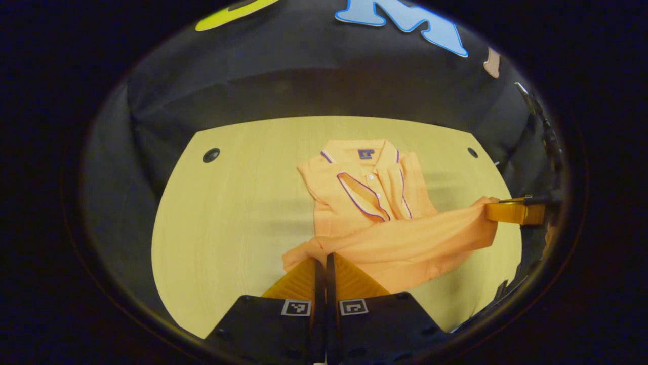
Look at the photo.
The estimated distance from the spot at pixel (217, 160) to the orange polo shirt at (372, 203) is 42cm.
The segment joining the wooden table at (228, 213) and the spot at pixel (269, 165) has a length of 16cm.
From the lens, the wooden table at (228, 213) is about 29cm away.
